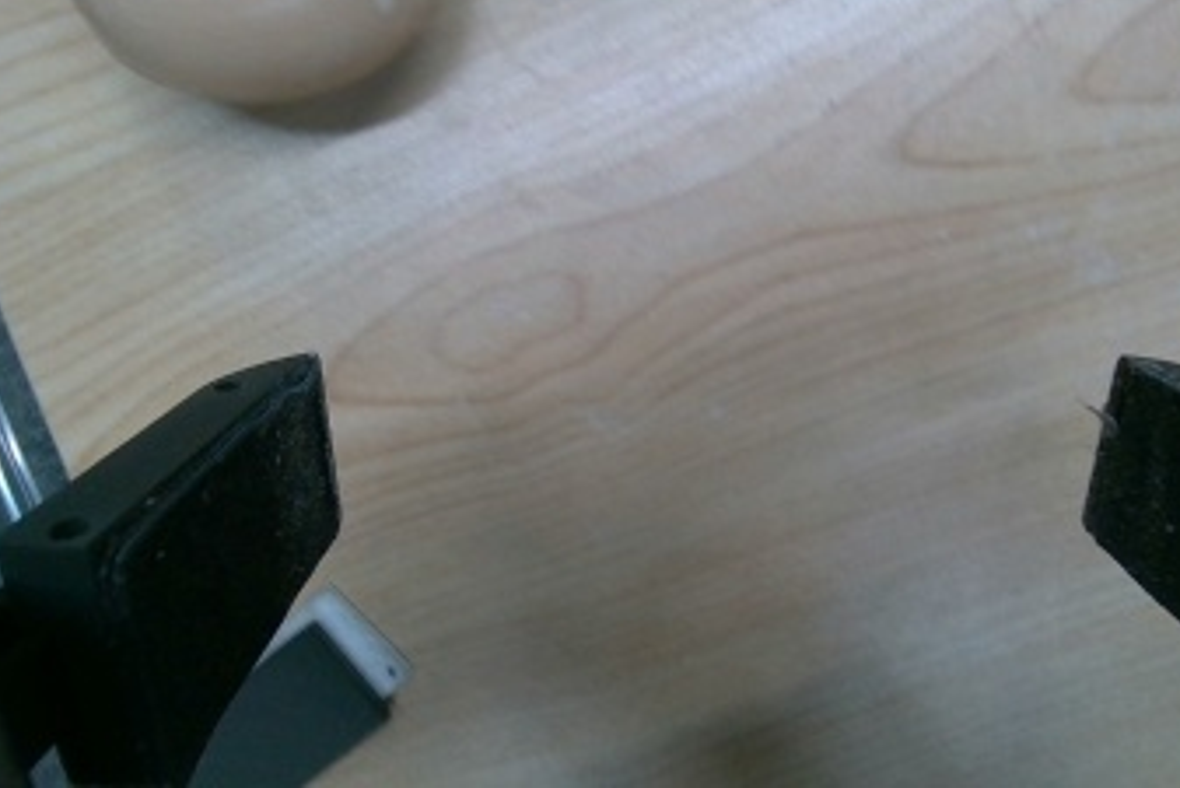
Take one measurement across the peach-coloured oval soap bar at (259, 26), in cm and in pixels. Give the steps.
True size ≈ 4.2 cm
Edges: (96, 26), (418, 26)
Size in the image = 418 − 96 = 322 px
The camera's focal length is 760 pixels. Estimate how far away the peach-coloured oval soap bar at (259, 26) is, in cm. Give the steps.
Depth = focal length × true size ÷ size in the image = 760 × 4.2 ÷ 322 = 9.9 cm
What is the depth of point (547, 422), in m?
0.124
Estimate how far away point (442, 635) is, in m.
0.127
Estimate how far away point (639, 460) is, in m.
0.124
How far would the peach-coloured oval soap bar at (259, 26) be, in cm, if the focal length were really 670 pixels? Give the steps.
Depth = focal length × true size ÷ size in the image = 670 × 4.2 ÷ 322 = 8.7 cm
